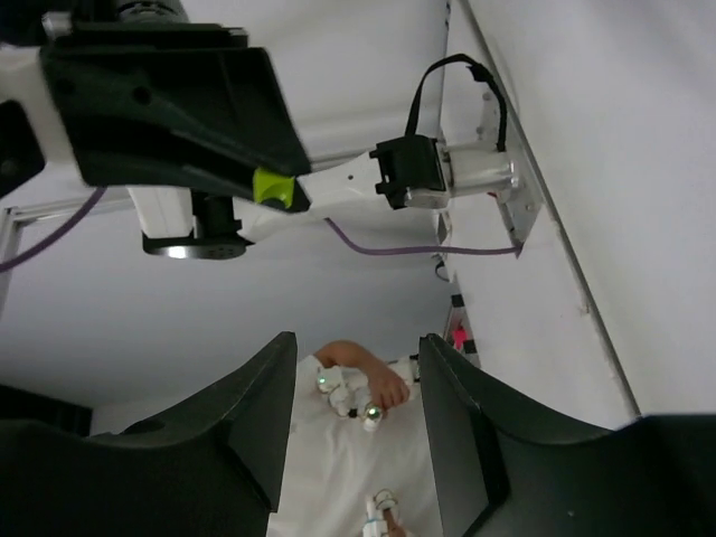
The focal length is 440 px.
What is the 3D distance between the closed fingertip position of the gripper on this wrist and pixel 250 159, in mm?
99

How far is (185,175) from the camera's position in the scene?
0.723 ft

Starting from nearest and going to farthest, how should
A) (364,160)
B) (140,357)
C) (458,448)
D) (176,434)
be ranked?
(176,434)
(458,448)
(364,160)
(140,357)

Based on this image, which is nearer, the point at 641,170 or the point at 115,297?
the point at 641,170

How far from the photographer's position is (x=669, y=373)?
31.6cm

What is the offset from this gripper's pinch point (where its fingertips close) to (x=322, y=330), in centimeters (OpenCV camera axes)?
(-18.5, 22.3, 175.5)

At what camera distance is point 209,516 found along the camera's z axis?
64mm

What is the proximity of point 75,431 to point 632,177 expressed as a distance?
3.030m

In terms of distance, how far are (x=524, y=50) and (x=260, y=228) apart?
0.365 m

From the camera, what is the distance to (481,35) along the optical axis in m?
0.593

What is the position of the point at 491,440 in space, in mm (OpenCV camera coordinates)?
(19, 26, 68)

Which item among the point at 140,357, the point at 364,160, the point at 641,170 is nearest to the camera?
the point at 641,170

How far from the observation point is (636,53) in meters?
0.297

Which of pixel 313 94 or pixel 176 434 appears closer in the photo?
pixel 176 434

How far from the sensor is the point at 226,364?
218.7 centimetres

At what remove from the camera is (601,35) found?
33.1 cm

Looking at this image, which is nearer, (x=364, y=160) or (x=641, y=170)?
(x=641, y=170)

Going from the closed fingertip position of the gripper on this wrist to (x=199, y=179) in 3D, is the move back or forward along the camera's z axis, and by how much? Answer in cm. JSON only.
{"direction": "forward", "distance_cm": 7.1}

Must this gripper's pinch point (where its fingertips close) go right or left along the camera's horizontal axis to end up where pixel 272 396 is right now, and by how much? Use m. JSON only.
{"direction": "left", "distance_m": 0.019}

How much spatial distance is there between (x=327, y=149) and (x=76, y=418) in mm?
2475

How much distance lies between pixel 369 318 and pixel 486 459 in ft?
5.828

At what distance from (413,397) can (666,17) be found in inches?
38.04

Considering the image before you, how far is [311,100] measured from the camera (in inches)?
34.25

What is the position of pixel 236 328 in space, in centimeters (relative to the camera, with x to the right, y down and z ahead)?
(-53.0, 22.2, 180.1)

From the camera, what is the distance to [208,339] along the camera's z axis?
187.0 cm

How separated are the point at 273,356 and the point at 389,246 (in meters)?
1.309

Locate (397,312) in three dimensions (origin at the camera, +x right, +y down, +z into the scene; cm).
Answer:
(13.0, 16.0, 182.3)
